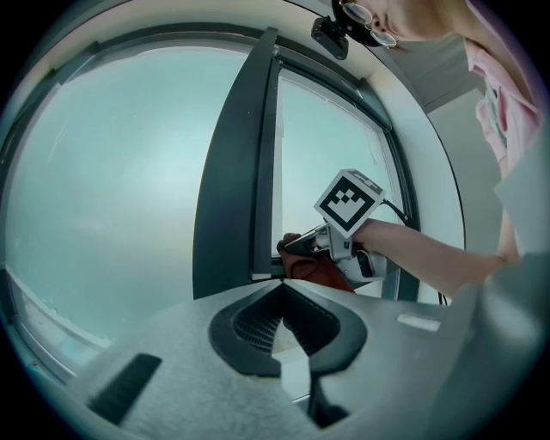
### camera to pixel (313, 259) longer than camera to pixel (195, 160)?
no

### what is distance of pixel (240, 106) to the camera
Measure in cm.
20.0

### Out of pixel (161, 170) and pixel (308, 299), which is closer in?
pixel (308, 299)

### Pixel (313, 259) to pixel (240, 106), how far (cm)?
31.5

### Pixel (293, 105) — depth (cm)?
40.5

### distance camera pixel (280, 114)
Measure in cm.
37.3

